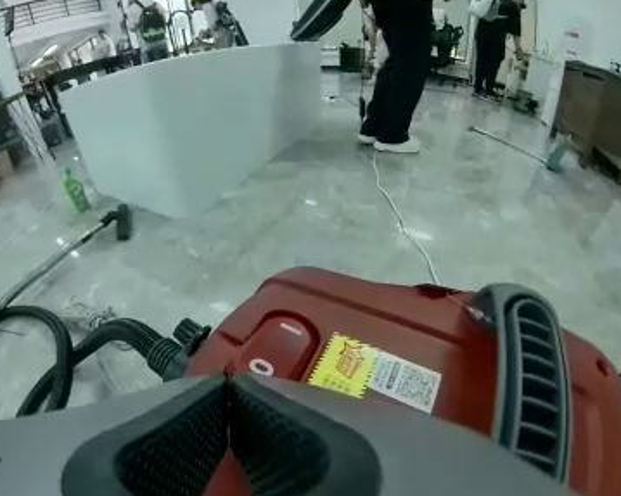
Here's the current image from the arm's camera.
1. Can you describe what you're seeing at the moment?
I see a red machine with a black hose close to me on a shiny grey tiled floor, with a white counter and several people further back in the room.
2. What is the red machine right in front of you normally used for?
It looks like a vacuum cleaner, which is used to suck up dust and dirt from floors.
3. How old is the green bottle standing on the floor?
I can't tell its age from the picture.
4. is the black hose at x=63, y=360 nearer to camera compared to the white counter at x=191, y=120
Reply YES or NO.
YES.
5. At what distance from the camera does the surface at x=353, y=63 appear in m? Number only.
4.874
